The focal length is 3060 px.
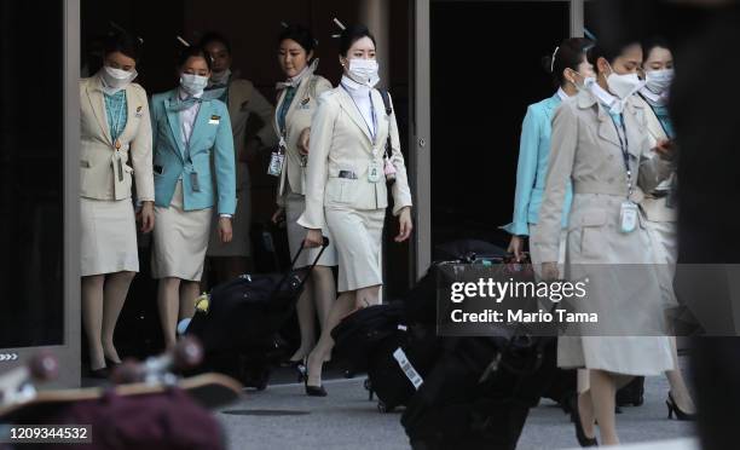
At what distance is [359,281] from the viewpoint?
54.0ft

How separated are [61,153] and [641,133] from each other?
4408mm

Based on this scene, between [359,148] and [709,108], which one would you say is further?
[359,148]

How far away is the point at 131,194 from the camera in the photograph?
17.8 metres

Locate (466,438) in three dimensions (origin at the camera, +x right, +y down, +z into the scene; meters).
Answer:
(0.34, 0.76, 10.86)

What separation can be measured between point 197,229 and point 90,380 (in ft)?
3.89

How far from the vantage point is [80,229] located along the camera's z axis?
54.5ft

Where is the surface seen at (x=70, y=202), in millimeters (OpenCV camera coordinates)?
(-1597, -119, 16309)

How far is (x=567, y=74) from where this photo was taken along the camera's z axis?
54.0ft

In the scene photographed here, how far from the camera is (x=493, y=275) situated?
42.1 feet

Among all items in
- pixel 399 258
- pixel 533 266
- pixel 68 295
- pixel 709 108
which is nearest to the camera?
pixel 709 108

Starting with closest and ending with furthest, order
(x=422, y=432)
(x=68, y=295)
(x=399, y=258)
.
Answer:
(x=422, y=432) → (x=68, y=295) → (x=399, y=258)

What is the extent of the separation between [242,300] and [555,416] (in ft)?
5.91

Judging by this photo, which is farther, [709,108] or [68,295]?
[68,295]

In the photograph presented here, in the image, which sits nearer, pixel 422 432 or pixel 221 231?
pixel 422 432

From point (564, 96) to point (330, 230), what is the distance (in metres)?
1.46

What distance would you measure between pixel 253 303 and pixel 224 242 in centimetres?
311

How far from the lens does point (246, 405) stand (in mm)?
16089

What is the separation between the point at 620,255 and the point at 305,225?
4.21m

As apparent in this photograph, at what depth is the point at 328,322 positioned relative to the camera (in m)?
17.0

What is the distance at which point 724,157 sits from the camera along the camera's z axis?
179 inches

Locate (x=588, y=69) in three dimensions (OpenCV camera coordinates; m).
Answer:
(1.14, -0.81, 15.96)

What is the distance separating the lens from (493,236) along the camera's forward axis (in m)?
20.1
